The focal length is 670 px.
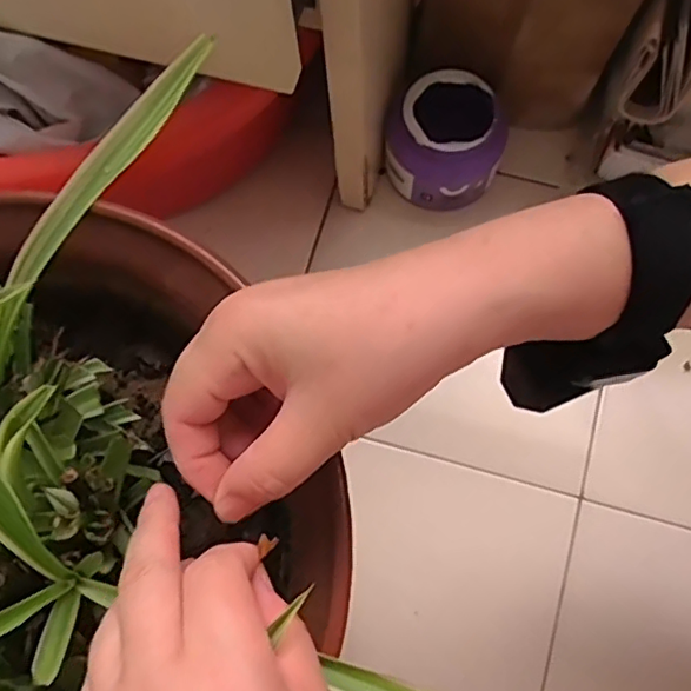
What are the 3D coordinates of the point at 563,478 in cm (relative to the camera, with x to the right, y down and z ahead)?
(20.0, 12.2, 60.4)

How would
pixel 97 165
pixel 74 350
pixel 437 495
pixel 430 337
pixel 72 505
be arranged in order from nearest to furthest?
pixel 430 337 < pixel 97 165 < pixel 72 505 < pixel 74 350 < pixel 437 495

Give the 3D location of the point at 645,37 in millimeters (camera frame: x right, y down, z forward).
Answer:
(240, -246, 540)

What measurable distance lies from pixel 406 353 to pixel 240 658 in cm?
10.5

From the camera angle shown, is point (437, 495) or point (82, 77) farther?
point (437, 495)

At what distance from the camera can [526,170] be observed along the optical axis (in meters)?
0.704

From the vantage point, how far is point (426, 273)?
0.738ft

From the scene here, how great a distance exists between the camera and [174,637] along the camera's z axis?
0.194 metres

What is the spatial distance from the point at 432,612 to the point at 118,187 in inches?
17.87

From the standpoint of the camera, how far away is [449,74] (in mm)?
628

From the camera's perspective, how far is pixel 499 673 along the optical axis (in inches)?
21.93

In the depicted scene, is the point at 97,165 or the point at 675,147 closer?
the point at 97,165

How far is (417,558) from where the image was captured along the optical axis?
1.926ft

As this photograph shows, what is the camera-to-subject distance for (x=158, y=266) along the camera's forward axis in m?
0.339

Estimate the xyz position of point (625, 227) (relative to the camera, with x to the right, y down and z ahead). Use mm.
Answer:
(93, -39, 222)

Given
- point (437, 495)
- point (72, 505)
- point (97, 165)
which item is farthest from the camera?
point (437, 495)

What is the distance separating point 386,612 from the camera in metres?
0.566

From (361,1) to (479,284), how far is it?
0.989ft

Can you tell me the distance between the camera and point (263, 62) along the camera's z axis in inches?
22.79

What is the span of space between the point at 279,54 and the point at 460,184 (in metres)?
0.203

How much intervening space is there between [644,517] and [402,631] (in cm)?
24.3

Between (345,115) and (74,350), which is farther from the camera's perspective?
(345,115)

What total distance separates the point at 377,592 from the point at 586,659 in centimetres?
18.9
